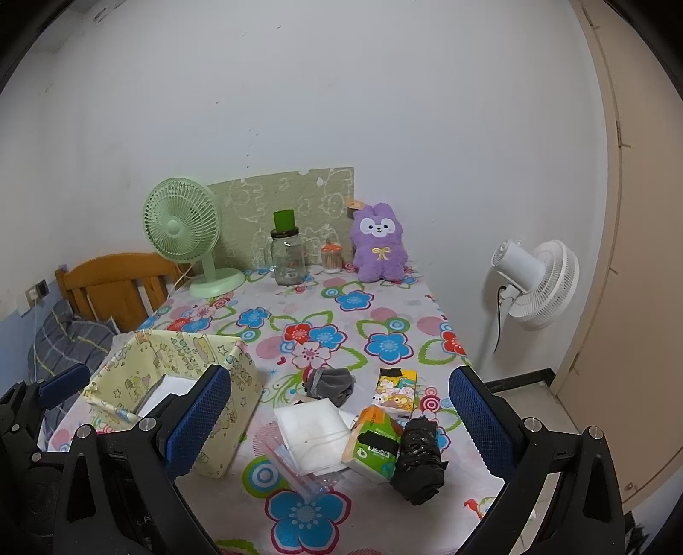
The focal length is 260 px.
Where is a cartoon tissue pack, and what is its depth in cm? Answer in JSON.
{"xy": [397, 391], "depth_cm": 30.6}
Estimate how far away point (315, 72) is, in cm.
53.8
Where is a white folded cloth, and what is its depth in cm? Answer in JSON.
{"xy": [312, 431], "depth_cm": 24.3}
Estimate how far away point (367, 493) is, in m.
0.209
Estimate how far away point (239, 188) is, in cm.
69.3
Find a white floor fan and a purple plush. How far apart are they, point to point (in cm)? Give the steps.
White floor fan: pixel (534, 284), depth ≈ 59.6 cm
Purple plush: pixel (380, 243), depth ≈ 63.8 cm
Difference in the image plane ≈ 46.0 cm
Depth difference = 63.8 - 59.6 = 4.2 cm
Total distance = √(difference in the image plane² + depth difference²) = √(46.0² + 4.2²) = 46.2 cm
